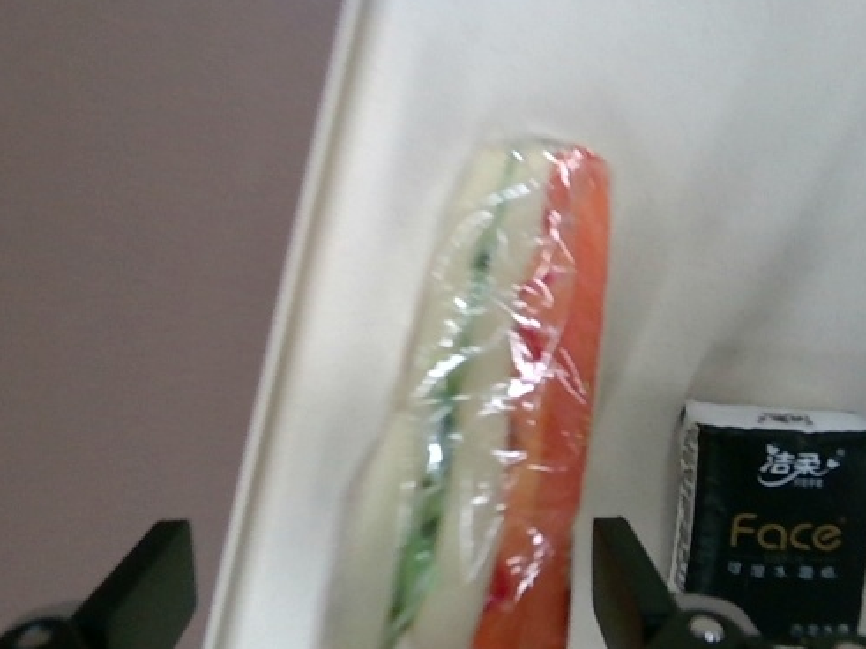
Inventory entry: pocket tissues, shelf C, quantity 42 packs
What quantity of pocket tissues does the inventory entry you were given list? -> 42 packs
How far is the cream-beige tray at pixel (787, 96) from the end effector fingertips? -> Estimated at 16 cm.
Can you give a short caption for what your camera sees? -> Plastic-wrapped sandwich-like item and tissue pack in a pale tray
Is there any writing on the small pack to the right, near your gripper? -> Yes, there is writing printed on it.
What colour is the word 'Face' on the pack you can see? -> The word 'Face' is gold.
